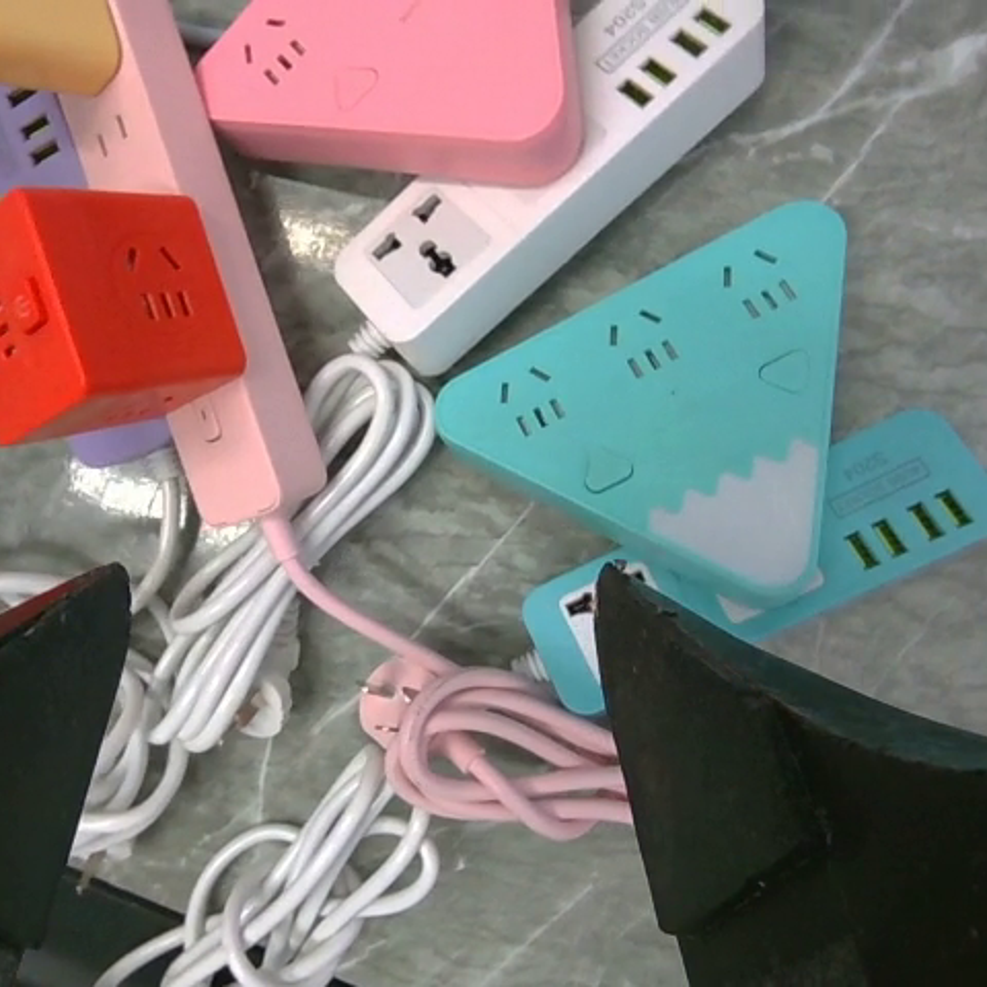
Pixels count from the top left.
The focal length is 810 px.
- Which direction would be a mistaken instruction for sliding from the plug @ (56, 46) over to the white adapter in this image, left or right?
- left
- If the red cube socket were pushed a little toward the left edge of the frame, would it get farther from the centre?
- yes
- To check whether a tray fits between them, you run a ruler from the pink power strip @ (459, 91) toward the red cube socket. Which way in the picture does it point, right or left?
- left
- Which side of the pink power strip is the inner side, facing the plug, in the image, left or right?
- left
